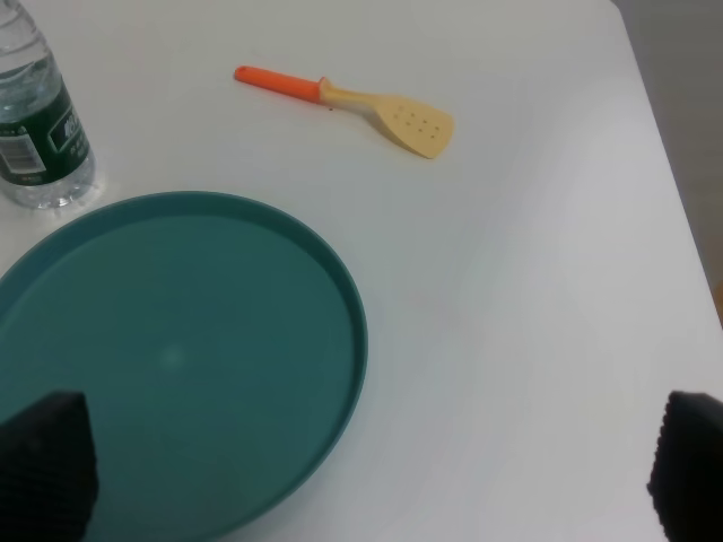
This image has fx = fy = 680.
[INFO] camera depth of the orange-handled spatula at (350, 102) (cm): 53.1
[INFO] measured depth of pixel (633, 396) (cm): 39.9
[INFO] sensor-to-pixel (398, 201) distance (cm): 48.4
